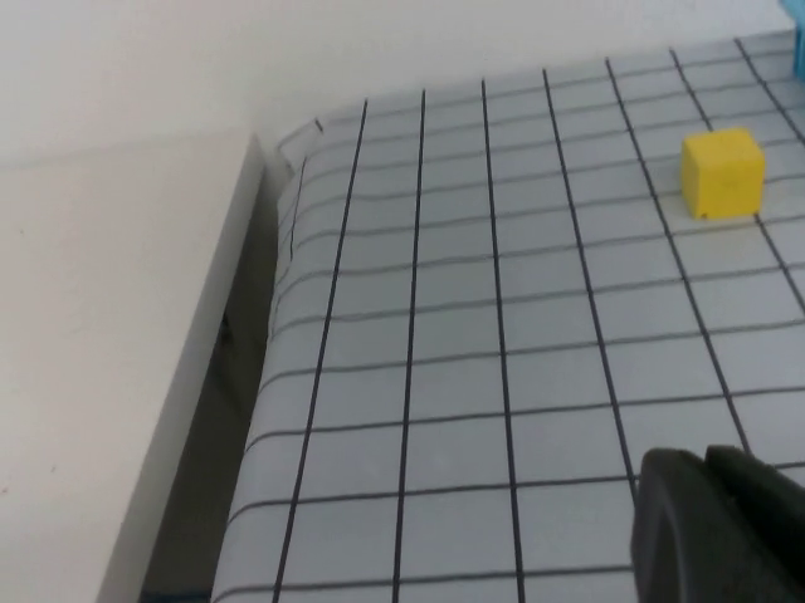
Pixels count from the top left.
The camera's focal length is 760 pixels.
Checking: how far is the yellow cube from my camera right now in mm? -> 441
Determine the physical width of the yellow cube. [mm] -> 47
